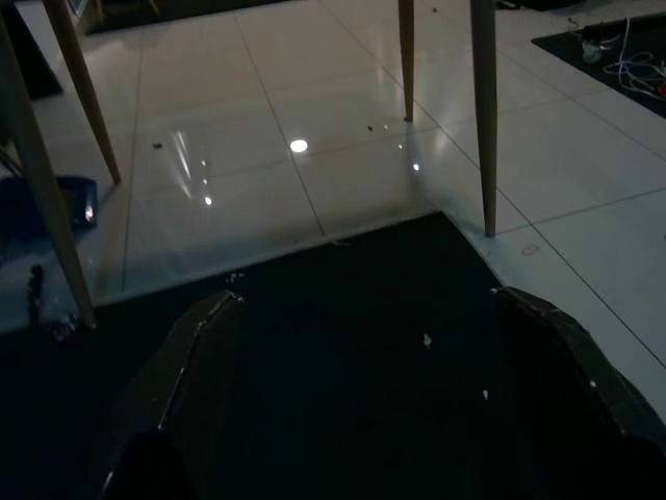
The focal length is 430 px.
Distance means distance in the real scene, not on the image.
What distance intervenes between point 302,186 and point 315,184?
4.4cm

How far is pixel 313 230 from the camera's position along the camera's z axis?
123.0 cm

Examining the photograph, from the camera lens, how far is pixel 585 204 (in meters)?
1.231

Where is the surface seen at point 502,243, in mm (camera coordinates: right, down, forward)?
(439, -18, 1146)

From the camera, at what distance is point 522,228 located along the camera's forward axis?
1179 mm

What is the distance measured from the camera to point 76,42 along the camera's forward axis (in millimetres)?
1060

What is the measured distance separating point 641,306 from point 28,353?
56.53 inches

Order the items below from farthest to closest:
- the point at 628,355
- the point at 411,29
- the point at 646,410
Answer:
1. the point at 411,29
2. the point at 628,355
3. the point at 646,410

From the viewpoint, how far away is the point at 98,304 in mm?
1094

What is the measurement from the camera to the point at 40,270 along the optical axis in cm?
118.9

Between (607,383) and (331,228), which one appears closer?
(607,383)

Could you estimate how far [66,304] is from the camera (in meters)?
1.099

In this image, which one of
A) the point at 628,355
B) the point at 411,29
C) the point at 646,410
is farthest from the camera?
the point at 411,29

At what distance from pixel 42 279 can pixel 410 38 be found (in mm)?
1278

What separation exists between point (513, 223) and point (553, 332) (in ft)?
3.940

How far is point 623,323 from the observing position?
958 mm

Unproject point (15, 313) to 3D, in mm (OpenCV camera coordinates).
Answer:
(-832, 162, 1095)

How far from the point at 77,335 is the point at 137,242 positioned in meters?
0.322

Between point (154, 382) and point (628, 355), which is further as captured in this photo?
point (628, 355)

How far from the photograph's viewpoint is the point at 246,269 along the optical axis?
1.141 meters

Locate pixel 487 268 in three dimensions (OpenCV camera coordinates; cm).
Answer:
(37.8, 4.6, 108.3)

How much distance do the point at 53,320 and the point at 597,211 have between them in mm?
1483

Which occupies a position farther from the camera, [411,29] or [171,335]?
[411,29]
